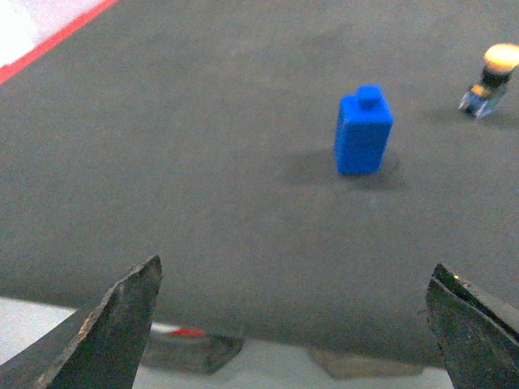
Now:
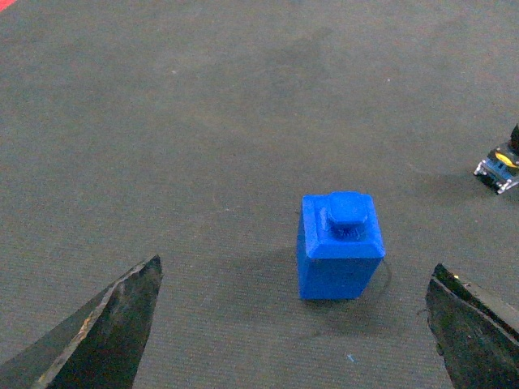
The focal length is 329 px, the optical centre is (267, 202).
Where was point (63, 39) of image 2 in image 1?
[143, 34]
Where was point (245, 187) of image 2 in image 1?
[294, 117]
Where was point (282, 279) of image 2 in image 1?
[325, 163]
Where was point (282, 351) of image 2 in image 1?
[328, 198]
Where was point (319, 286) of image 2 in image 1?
[352, 155]
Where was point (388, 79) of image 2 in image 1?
[396, 54]
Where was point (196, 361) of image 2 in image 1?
[273, 202]
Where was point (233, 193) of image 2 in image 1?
[286, 120]
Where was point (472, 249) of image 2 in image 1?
[456, 148]
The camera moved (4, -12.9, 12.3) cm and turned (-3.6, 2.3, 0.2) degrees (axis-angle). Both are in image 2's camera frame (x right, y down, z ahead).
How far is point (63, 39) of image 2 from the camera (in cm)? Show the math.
Same point in image 1: (143, 34)
Lens distortion: small
With the camera's turn undone = (143, 34) rotated by (3.6, -2.3, -0.2) degrees = (122, 4)
Parallax in x = 122 - 63 = 59 px
Pixels from centre = 122 - 267 = -145 px
Depth = (focal length * move right - pixels from centre * move ahead) / parallax = (329 * 4 - (-145) * 12.3) / 59 = (1316 - (-1783.5)) / 59 = 3099.5 / 59 = 52.5 cm
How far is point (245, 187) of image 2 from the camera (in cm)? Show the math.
Same point in image 1: (294, 117)
Lens distortion: small
With the camera's turn undone = (294, 117) rotated by (3.6, -2.3, -0.2) degrees = (281, 95)
Parallax in y = 95 - 187 = -92 px
Pixels from centre = 95 - 202 = -107 px
Depth = (focal length * move down - pixels from centre * move ahead) / parallax = (329 * (-12.9) - (-107) * 12.3) / (-92) = (-4244.1 - (-1316.1)) / (-92) = -2928 / (-92) = 31.8 cm
